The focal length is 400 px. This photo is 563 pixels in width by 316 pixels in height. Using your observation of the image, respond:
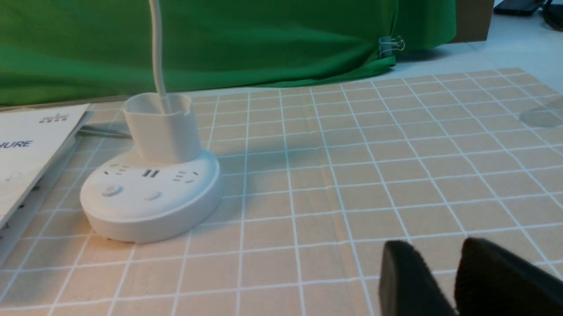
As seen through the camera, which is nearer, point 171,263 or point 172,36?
point 171,263

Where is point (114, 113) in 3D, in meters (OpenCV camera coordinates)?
(-0.246, -0.073, 0.561)

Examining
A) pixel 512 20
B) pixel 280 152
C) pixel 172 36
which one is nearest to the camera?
pixel 280 152

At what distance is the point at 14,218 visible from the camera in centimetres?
38.1

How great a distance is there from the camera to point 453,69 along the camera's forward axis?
61.8 cm

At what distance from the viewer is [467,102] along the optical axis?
20.71 inches

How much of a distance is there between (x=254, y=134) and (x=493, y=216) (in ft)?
0.908

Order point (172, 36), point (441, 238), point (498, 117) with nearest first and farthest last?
point (441, 238) < point (498, 117) < point (172, 36)

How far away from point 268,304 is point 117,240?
0.150 m

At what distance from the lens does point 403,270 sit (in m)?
0.094

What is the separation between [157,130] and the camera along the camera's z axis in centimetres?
37.2

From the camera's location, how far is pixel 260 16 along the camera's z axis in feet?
1.882

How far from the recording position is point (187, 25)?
566 millimetres

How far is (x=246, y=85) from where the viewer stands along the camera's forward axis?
616 millimetres

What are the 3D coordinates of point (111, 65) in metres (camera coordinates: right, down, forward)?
(-0.258, -0.146, 0.581)

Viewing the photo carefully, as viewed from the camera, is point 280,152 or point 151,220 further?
point 280,152

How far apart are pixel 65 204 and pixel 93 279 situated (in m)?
0.117

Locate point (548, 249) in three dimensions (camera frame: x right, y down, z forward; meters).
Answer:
(0.203, 0.067, 0.315)

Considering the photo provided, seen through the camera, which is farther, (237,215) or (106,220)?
(237,215)

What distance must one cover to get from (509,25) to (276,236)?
69.2cm

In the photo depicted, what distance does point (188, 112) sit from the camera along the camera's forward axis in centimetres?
37.4

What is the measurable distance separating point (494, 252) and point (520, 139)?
40.6 centimetres

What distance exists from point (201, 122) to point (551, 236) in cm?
40.2
